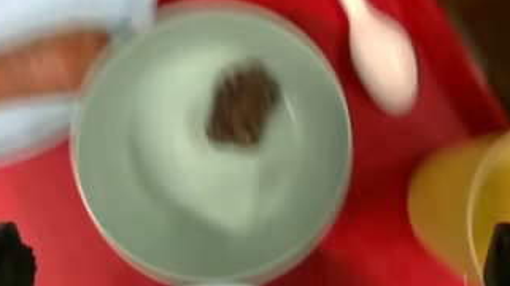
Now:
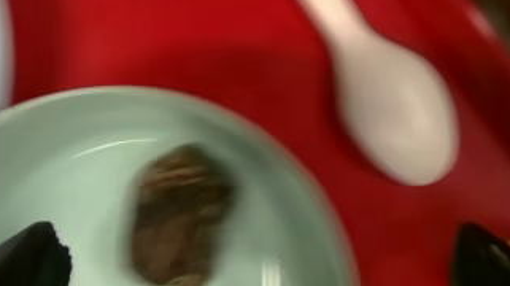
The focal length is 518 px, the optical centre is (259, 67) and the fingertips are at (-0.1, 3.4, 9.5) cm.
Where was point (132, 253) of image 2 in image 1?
[211, 126]
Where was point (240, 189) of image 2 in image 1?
[281, 92]
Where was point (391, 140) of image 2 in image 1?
[379, 81]
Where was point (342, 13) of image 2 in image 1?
out of view
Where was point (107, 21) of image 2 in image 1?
out of view
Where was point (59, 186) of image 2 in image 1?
[172, 76]
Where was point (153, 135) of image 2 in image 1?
[232, 49]
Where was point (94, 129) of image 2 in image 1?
[201, 38]
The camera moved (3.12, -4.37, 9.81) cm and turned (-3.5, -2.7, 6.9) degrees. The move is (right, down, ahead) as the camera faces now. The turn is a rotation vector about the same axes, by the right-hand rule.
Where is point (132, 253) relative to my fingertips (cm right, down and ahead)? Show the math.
Match in image 1: (211, 126)
Lens distortion: small
With the camera's turn undone = (211, 126) rotated by (3.5, 2.7, -6.9) degrees = (241, 98)
Disparity in y = 98 - 253 = -155 px
Pixels from centre = 98 - 67 = 31 px
Depth = (focal length * move down - pixels from centre * move ahead) / disparity = (518 * (-4.37) - 31 * 9.81) / (-155) = (-2263.66 - 304.11) / (-155) = -2567.77 / (-155) = 16.6 cm
Right of the camera = (x - centre x) * depth / focal length = (132 - 259) * 16.6 / 518 = -4.1 cm
Down from the camera = (y - centre y) * depth / focal length = (253 - 67) * 16.6 / 518 = 6.0 cm
Offset = (right, down, depth) - fingertips = (-4.1, 6.0, 16.6) - (-0.1, 3.4, 9.5) = (-4.0, 2.6, 7.1) cm
Between the fingers? no
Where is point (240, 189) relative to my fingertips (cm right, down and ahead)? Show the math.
Match in image 1: (281, 92)
Lens distortion: small
With the camera's turn undone = (281, 92) rotated by (3.5, 2.7, -6.9) degrees = (306, 56)
Disparity in y = 56 - 189 = -133 px
Pixels from centre = 56 - 67 = -11 px
Depth = (focal length * move down - pixels from centre * move ahead) / disparity = (518 * (-4.37) - (-11) * 9.81) / (-133) = (-2263.66 - (-107.91)) / (-133) = -2155.75 / (-133) = 16.2 cm
Right of the camera = (x - centre x) * depth / focal length = (240 - 259) * 16.2 / 518 = -0.6 cm
Down from the camera = (y - centre y) * depth / focal length = (189 - 67) * 16.2 / 518 = 3.8 cm
Offset = (right, down, depth) - fingertips = (-0.6, 3.8, 16.2) - (-0.1, 3.4, 9.5) = (-0.5, 0.4, 6.7) cm
Between the fingers? no
